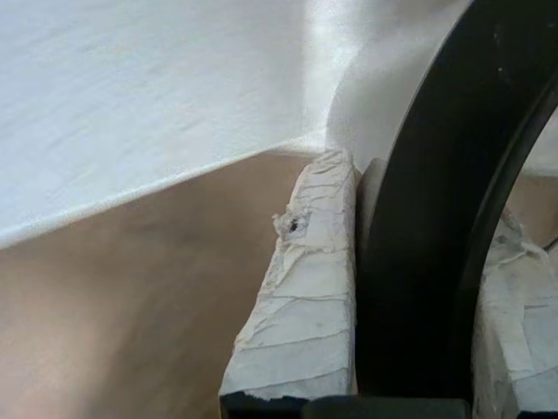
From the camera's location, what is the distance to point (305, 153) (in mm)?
574

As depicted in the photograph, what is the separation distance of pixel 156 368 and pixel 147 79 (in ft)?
1.72

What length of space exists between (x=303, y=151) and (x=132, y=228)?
28.3 cm

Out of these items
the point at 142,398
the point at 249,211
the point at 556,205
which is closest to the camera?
the point at 556,205

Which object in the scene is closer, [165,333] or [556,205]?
[556,205]

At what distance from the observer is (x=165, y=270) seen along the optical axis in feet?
2.31

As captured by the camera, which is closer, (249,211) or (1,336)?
(249,211)

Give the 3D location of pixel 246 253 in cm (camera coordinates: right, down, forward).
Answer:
(-4.0, 5.7, 64.5)

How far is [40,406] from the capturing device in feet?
2.88

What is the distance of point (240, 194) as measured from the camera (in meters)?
0.63

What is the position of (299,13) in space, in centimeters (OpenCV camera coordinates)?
(2.4, -22.1, 54.2)

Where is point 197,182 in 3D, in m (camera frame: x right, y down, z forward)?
(-0.102, -0.035, 0.644)

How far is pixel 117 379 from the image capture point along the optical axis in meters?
0.80

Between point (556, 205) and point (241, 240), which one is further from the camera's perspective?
point (241, 240)

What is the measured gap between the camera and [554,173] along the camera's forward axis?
0.47m

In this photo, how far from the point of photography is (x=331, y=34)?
20.99 inches

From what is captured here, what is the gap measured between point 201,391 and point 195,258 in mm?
206

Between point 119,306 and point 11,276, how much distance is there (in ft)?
0.64

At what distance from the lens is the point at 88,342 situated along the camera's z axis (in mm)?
800

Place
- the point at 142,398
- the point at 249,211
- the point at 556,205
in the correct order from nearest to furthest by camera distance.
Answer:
the point at 556,205
the point at 249,211
the point at 142,398

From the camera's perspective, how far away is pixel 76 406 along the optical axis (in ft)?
2.78

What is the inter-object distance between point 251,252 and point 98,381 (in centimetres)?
36.5

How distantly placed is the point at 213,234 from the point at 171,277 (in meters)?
0.10
